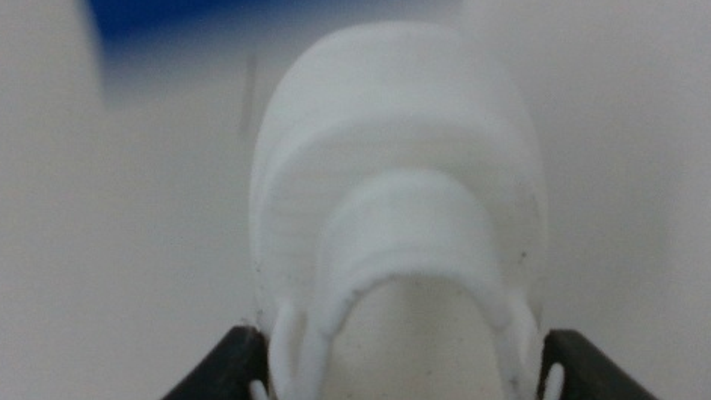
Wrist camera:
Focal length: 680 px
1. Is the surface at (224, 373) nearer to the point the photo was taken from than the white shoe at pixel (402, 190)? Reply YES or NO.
YES
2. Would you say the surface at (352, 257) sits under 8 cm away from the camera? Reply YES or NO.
NO
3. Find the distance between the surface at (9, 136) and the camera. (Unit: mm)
181 mm, roughly.
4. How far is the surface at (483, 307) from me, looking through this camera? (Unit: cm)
The surface at (483, 307) sits about 17.0 cm away.
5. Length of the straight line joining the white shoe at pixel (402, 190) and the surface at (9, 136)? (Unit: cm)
The distance is about 10.6 cm.
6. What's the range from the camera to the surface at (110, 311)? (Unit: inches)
About 8.0 in from the camera.
